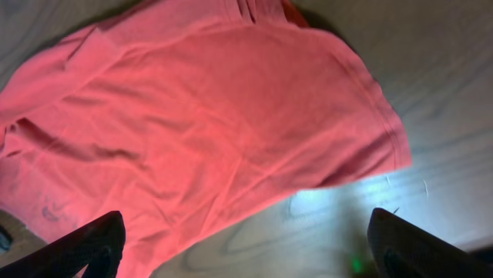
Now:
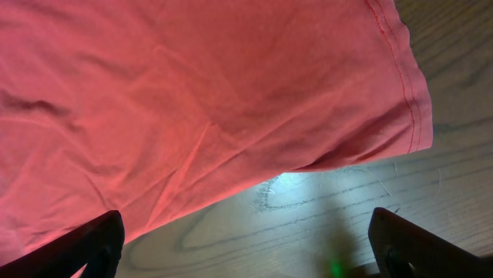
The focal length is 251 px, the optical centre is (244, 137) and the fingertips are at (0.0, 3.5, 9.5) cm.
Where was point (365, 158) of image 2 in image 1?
[361, 176]
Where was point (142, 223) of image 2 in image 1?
[196, 233]
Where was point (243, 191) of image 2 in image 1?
[271, 206]
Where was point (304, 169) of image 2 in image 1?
[315, 187]
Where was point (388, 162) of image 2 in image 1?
[382, 177]
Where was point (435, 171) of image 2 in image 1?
[421, 182]
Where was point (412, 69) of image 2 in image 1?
[387, 110]
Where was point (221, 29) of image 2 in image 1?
[243, 94]
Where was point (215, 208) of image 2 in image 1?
[250, 220]
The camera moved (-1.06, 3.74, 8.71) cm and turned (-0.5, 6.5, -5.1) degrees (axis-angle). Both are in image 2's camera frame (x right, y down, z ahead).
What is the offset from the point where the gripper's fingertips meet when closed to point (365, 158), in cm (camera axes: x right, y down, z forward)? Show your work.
Same point in image 1: (361, 176)
Lens distortion: small
With the camera's turn undone = (361, 176) rotated by (0.5, -6.5, 5.1) degrees = (324, 181)
Shift in x = 324 - 365 = -41 px
Pixels from centre = 324 - 244 = 80 px
Depth = (focal length * move right - pixels from centre * move ahead) / shift = (251 * (-1.06) - 80 * 8.71) / (-41) = (-266.06 - 696.8) / (-41) = -962.86 / (-41) = 23.5 cm
Right of the camera = (x - centre x) * depth / focal length = (365 - 244) * 23.5 / 251 = 11.3 cm
Down from the camera = (y - centre y) * depth / focal length = (158 - 137) * 23.5 / 251 = 2.0 cm
Offset = (right, down, depth) - fingertips = (11.3, 2.0, 23.5) - (0.0, 3.5, 9.5) = (11.3, -1.5, 14.0) cm
Between the fingers? no
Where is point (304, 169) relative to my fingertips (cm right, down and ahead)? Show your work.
Same point in image 1: (315, 187)
Lens distortion: small
With the camera's turn undone = (315, 187) rotated by (0.5, -6.5, 5.1) degrees = (281, 188)
Shift in x = 281 - 304 = -23 px
Pixels from centre = 281 - 244 = 37 px
Depth = (focal length * move right - pixels from centre * move ahead) / shift = (251 * (-1.06) - 37 * 8.71) / (-23) = (-266.06 - 322.27) / (-23) = -588.33 / (-23) = 25.6 cm
Right of the camera = (x - centre x) * depth / focal length = (304 - 244) * 25.6 / 251 = 6.1 cm
Down from the camera = (y - centre y) * depth / focal length = (169 - 137) * 25.6 / 251 = 3.3 cm
Offset = (right, down, depth) - fingertips = (6.1, 3.3, 25.6) - (0.0, 3.5, 9.5) = (6.1, -0.2, 16.1) cm
Between the fingers? no
